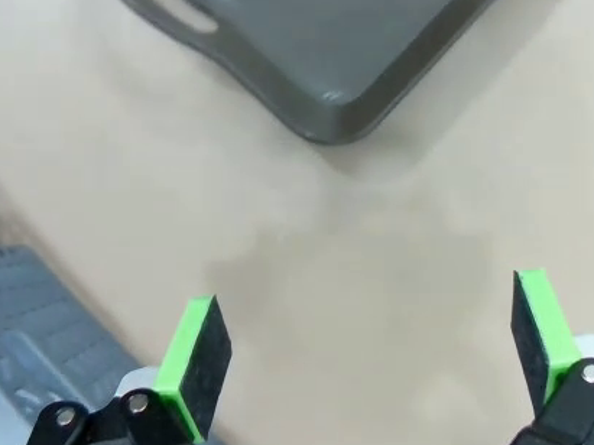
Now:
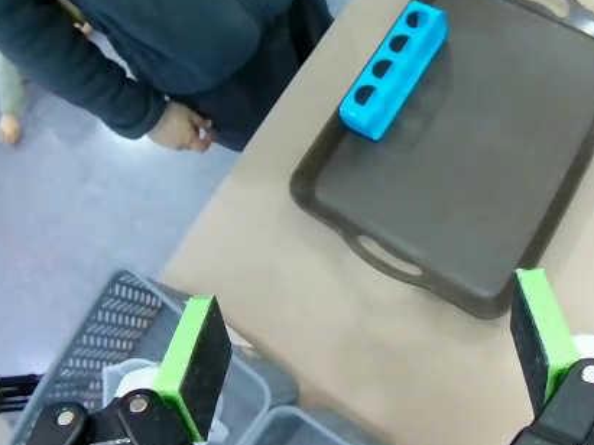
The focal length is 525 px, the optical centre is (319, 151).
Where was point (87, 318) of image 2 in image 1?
out of view
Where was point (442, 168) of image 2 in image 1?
out of view
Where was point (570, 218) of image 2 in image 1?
[515, 1]
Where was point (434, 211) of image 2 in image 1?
out of view
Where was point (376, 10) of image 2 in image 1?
out of view
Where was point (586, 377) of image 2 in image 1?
on the gripper
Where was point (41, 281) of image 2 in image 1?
out of view
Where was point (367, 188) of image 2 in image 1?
out of view
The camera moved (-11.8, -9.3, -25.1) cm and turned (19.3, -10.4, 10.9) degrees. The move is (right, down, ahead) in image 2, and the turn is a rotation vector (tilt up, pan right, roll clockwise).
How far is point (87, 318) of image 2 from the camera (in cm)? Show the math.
Match in image 1: out of view, so can't triangulate
Depth ~ 50.8 cm
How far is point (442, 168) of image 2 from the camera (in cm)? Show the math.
Match in image 1: out of view, so can't triangulate
Depth ~ 59.0 cm
